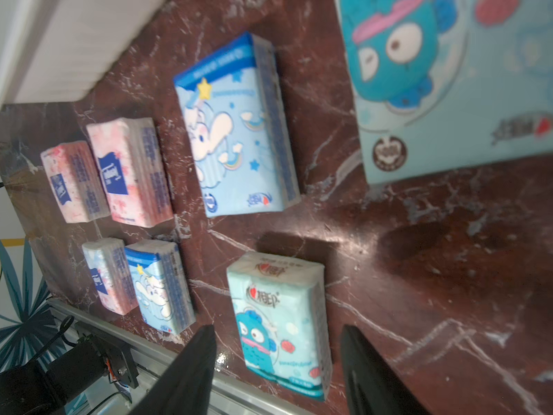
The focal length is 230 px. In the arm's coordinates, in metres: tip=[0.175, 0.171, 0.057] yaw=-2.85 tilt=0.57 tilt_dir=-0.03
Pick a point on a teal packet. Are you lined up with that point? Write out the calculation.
Teal packet: at (273, 287)
Going straight down, the gripper lands at: (304, 299)
Gap right in the image ≈ -0.017 m
Gap up in the image ≈ 0.002 m
Image right, in the arm's axes = (cos(yaw), sin(yaw)) = (cos(-2.85), sin(-2.85)) = (-0.958, -0.287)
Image up, in the arm's axes = (-sin(yaw), cos(yaw)) = (0.287, -0.958)
Move = gap right * image right + gap up * image up = -0.017 * (-0.958, -0.287) + 0.002 * (0.287, -0.958) = (0.017, 0.003) m
Target = tip + move = (0.175, 0.171) + (0.017, 0.003) = (0.192, 0.174) m
Length of the move = sqrt(0.017^2 + 0.003^2) = 0.017 m
Lined up (within 0.02 m)? 0.017 < 0.02, so yes
